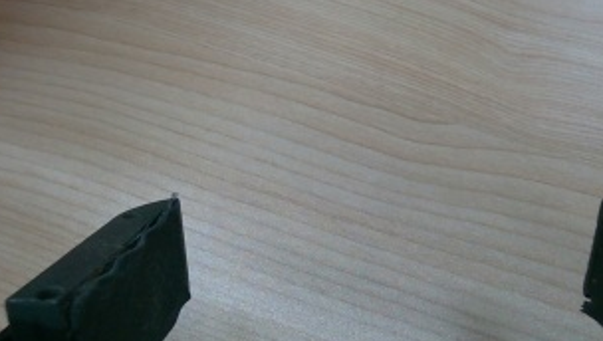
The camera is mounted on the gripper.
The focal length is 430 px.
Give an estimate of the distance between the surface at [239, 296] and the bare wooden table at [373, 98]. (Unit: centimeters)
About 9.1 cm
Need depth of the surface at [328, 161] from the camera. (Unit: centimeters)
About 15.5 cm
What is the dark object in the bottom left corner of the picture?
A gripper finger
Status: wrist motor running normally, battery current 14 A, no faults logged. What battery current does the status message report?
The status message reports a battery current of 14 A.
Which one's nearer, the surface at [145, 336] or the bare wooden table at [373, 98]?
The surface at [145, 336]
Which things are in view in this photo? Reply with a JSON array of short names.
["wood-grain surface", "left gripper finger", "right gripper finger"]
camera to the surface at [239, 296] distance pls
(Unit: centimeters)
About 13.0 cm
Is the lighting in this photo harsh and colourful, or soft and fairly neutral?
Soft and fairly neutral
